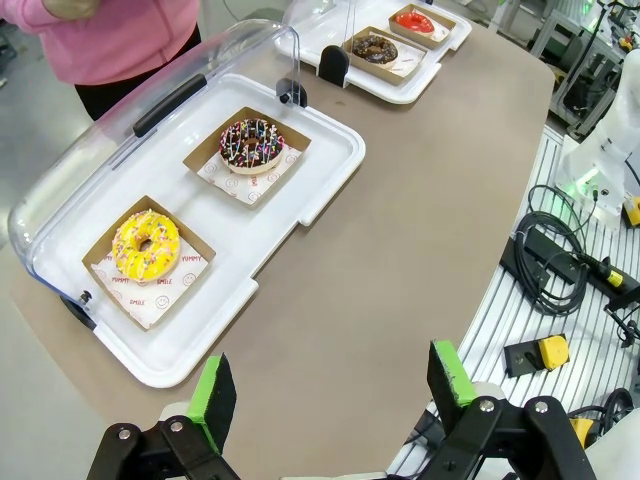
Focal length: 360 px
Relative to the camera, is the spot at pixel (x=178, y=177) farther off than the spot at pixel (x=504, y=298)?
No

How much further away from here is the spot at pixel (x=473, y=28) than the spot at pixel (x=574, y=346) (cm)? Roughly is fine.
The spot at pixel (x=473, y=28) is farther by 20cm.

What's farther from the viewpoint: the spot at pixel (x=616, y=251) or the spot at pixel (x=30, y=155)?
That's the spot at pixel (x=30, y=155).

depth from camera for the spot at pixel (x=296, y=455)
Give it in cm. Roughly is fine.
I'd say 37cm.

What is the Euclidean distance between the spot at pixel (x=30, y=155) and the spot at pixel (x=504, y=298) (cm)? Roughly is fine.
234cm

